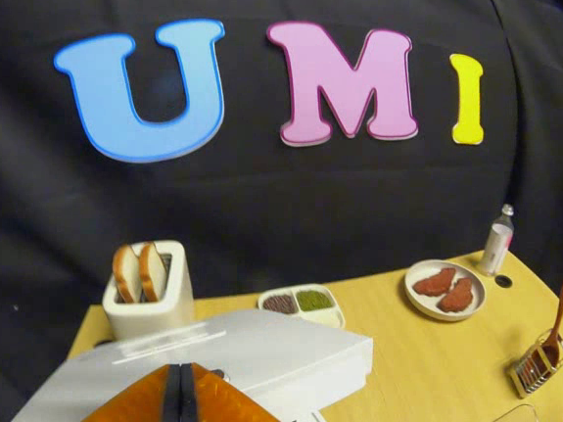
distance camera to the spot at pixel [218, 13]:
47.5 cm
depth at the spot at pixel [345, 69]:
58.9 cm
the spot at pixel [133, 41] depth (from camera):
44.5 cm
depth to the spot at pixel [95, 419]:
7.0 cm
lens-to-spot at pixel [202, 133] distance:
55.3 cm
